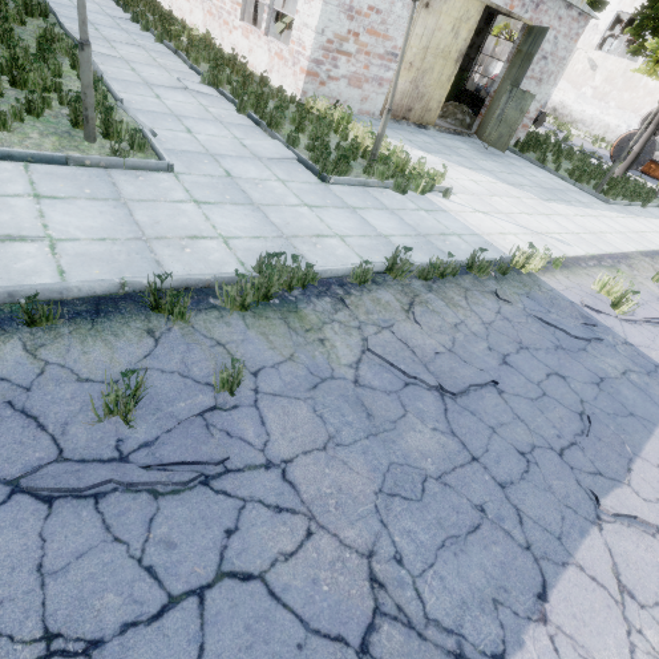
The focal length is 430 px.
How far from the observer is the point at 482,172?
1416 centimetres

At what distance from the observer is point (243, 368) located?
3.68 meters

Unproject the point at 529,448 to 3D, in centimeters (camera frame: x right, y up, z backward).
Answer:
(204, -123, -436)

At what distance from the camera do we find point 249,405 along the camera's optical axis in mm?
3641

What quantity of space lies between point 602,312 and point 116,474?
8.22m

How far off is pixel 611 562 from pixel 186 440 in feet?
12.0

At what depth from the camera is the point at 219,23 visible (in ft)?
56.4

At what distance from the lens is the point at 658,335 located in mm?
7859

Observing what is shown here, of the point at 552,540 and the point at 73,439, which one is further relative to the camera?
the point at 552,540

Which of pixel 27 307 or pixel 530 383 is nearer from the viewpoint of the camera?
pixel 27 307

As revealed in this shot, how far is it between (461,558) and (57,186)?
244 inches

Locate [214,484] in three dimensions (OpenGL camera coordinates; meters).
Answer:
(-0.83, -1.12, -2.97)

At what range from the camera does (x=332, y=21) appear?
1286cm

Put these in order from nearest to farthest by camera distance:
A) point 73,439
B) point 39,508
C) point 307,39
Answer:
1. point 39,508
2. point 73,439
3. point 307,39

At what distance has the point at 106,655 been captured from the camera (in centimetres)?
204

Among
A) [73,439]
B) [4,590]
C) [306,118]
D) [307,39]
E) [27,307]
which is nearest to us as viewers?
[4,590]

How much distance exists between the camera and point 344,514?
311cm

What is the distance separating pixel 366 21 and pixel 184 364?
45.2 feet

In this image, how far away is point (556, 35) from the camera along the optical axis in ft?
59.1

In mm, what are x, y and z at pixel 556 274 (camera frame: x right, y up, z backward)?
(4478, 1060, -8721)

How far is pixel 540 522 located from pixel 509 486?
36 centimetres

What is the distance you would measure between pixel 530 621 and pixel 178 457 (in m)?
2.75

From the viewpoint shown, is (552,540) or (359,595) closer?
(359,595)
